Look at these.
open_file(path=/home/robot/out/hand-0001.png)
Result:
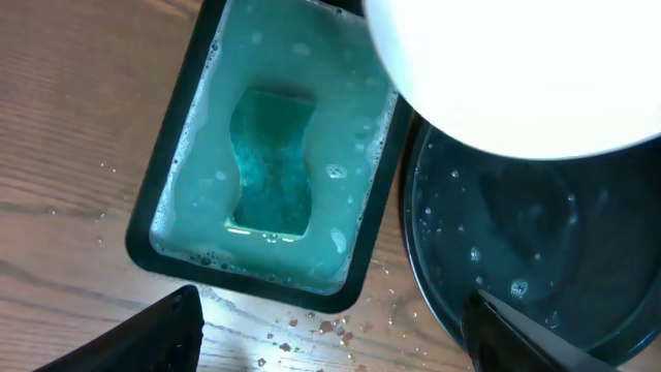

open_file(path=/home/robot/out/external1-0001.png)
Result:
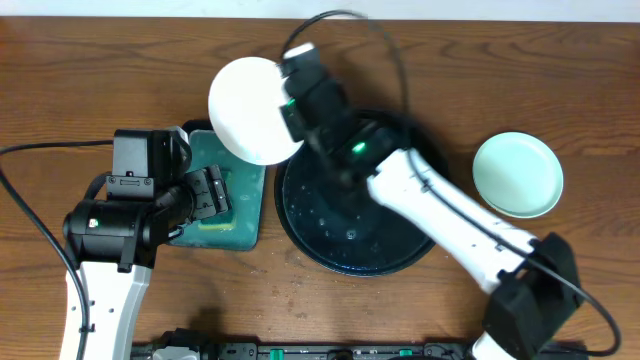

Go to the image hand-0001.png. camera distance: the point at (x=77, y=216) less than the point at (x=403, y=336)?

Yes

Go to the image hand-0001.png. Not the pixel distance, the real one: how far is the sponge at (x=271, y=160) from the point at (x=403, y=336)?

0.215m

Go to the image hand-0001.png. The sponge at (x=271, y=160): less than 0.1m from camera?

No

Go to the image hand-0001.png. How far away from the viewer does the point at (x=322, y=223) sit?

0.310m

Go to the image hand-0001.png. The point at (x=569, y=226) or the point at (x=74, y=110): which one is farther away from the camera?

The point at (x=569, y=226)

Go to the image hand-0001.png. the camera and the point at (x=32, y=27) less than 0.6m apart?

Yes

